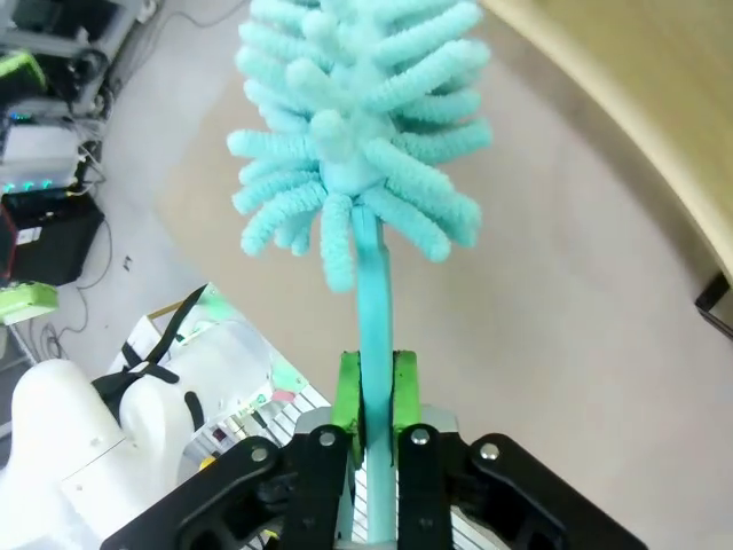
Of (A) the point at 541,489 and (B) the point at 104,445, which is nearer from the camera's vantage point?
(A) the point at 541,489

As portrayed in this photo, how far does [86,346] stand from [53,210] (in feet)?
2.967

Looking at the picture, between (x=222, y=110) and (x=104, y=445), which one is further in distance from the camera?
(x=222, y=110)

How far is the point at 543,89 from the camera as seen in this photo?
34.9 cm

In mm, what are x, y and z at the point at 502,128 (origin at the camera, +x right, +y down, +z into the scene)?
(133, -151, 372)

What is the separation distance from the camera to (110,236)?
175.3 centimetres

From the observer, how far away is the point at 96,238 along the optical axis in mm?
1789

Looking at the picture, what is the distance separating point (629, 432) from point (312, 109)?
495 mm

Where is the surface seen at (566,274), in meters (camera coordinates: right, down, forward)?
(0.202, -0.009, 0.386)

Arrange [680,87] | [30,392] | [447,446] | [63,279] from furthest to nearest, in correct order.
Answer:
[63,279]
[30,392]
[680,87]
[447,446]

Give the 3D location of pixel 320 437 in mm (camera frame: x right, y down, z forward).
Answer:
(-12, 40, 103)

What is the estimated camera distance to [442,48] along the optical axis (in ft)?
0.306

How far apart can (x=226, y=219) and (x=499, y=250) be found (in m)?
0.322

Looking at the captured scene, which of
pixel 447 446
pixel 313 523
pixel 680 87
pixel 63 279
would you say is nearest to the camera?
pixel 313 523

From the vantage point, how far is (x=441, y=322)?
0.437m

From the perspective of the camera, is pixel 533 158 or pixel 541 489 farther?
pixel 533 158

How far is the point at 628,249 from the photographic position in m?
0.360

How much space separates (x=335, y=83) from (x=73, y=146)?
2.206 metres

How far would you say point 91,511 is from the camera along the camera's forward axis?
33.3 centimetres

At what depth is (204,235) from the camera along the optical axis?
50.2 centimetres

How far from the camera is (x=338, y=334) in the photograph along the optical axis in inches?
18.80

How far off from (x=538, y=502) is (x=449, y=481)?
24mm

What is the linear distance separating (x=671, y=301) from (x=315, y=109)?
429 millimetres
